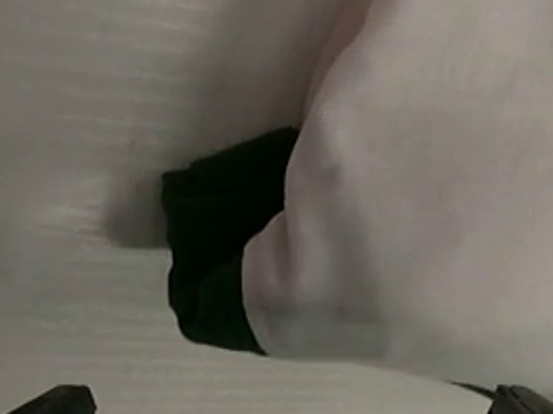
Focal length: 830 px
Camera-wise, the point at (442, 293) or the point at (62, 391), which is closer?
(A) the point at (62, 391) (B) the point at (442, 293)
A
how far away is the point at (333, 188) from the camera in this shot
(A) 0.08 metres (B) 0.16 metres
B
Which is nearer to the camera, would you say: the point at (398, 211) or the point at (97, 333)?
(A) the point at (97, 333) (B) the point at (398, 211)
B
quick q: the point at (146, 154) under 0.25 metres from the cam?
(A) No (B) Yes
B
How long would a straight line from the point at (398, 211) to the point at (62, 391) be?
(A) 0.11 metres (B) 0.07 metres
B
